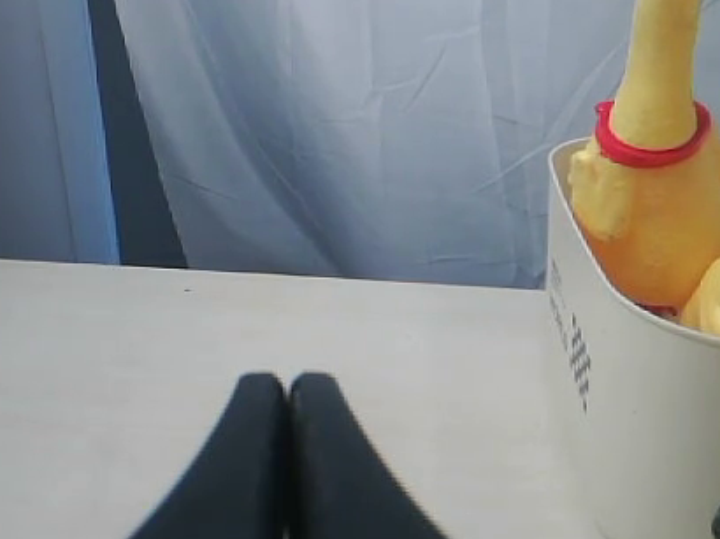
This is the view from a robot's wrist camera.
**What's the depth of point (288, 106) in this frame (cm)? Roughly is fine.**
83 cm

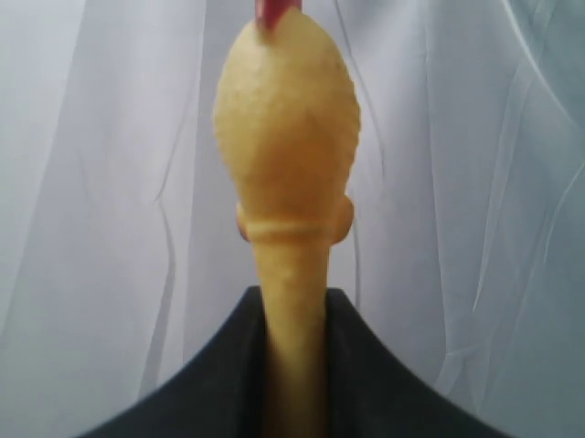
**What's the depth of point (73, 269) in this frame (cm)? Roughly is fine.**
37 cm

